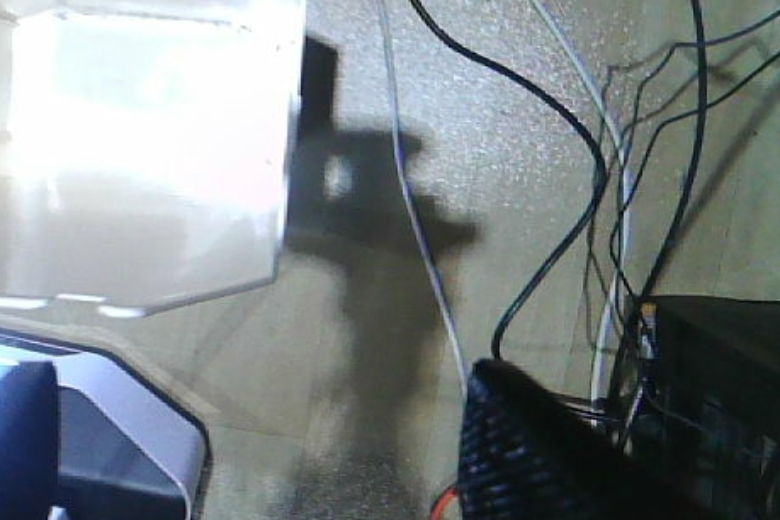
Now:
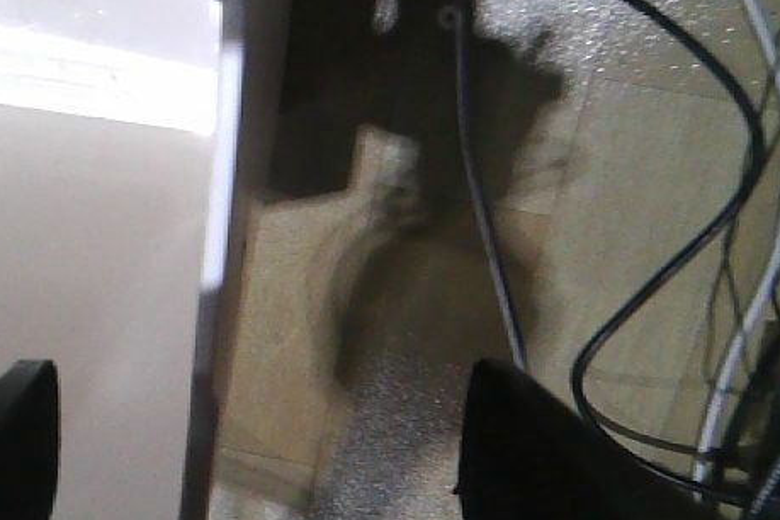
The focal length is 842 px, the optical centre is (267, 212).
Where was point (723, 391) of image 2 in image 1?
[602, 350]
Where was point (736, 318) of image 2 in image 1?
[604, 294]
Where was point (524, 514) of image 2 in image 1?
on the gripper
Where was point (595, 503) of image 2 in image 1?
on the gripper
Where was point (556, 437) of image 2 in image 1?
on the gripper
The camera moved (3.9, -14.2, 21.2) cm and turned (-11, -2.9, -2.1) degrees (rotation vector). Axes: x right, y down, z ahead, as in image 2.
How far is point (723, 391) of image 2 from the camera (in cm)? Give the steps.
In image 1: (602, 350)
Lens distortion: small
With the camera's turn undone = (602, 350) rotated by (11, 2.9, 2.1) degrees = (645, 201)
Parallax in y = 201 - 391 = -190 px
Pixels from centre = 201 - 212 = -11 px
Depth = (focal length * move down - pixels from centre * move ahead) / parallax = (842 * (-14.2) - (-11) * 21.2) / (-190) = (-11956.4 - (-233.2)) / (-190) = -11723.2 / (-190) = 61.7 cm
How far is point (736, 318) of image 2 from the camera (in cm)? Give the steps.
In image 1: (604, 294)
Lens distortion: small
With the camera's turn undone = (604, 294) rotated by (11, 2.9, 2.1) degrees = (654, 145)
Parallax in y = 145 - 318 = -173 px
Pixels from centre = 145 - 212 = -67 px
Depth = (focal length * move down - pixels from centre * move ahead) / parallax = (842 * (-14.2) - (-67) * 21.2) / (-173) = (-11956.4 - (-1420.4)) / (-173) = -10536 / (-173) = 60.9 cm
